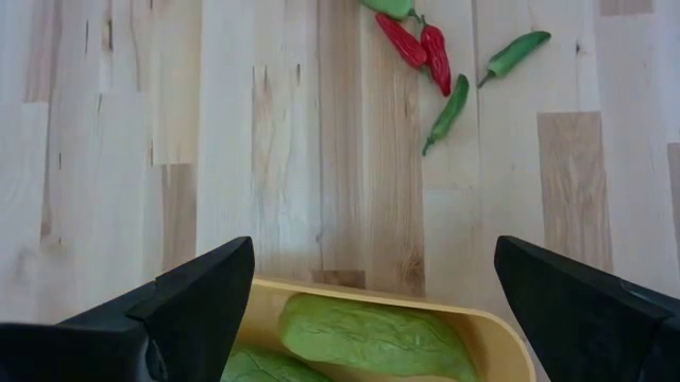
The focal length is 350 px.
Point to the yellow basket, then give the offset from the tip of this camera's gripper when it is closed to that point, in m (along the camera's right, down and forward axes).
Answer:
(483, 333), offset (0.075, 0.066, 0.099)

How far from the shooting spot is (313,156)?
0.881ft

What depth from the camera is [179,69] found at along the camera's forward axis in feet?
0.929

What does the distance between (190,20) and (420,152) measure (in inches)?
8.66

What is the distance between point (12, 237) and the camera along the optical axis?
0.281m

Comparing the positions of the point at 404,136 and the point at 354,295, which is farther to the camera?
the point at 404,136

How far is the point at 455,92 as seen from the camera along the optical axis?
0.850ft

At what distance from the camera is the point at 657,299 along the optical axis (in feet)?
0.214

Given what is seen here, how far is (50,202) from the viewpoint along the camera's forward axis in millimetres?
281

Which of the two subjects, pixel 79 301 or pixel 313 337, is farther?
pixel 79 301

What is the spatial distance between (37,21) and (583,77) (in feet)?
1.487

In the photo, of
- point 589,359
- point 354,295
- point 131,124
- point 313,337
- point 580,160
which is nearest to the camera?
point 589,359

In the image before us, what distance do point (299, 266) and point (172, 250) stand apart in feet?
0.334

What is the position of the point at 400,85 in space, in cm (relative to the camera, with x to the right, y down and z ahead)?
(4.4, -8.5, 26.8)

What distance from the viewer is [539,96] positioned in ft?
0.851

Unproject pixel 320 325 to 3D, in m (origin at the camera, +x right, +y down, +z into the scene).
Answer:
(-0.014, 0.082, 0.215)

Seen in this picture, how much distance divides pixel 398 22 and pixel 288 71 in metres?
0.095

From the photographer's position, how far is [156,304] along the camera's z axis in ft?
0.213
